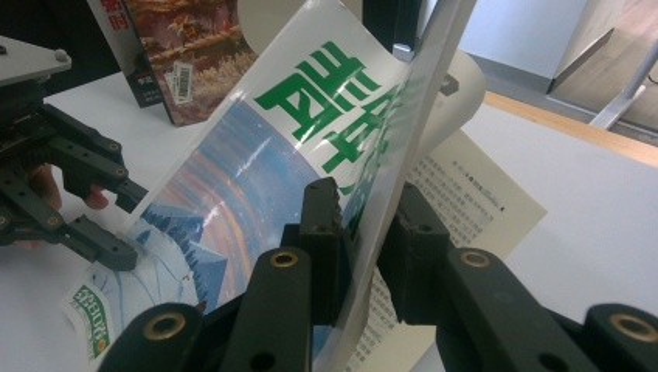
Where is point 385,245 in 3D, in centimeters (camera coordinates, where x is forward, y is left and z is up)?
(8.7, -1.5, -1.6)

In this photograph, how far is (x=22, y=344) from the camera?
0.735 feet

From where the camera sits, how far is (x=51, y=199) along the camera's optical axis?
254 mm

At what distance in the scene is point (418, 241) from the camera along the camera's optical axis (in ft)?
0.243

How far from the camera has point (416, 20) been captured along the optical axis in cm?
185.2

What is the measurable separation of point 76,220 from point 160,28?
240 millimetres

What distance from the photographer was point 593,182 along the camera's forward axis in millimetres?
303

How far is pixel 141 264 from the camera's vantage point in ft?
0.683

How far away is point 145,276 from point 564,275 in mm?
285

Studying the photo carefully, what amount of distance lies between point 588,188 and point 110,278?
0.388 m

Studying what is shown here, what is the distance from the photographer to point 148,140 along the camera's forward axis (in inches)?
15.10

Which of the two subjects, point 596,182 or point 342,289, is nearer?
point 342,289

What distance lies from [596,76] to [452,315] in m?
2.163

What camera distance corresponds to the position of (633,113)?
4.779 feet

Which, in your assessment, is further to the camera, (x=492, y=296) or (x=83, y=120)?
(x=83, y=120)

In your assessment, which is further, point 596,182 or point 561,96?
point 561,96

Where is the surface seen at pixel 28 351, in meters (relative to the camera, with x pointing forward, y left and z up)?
(0.221, 0.197, -0.109)

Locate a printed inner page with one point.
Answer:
(466, 202)
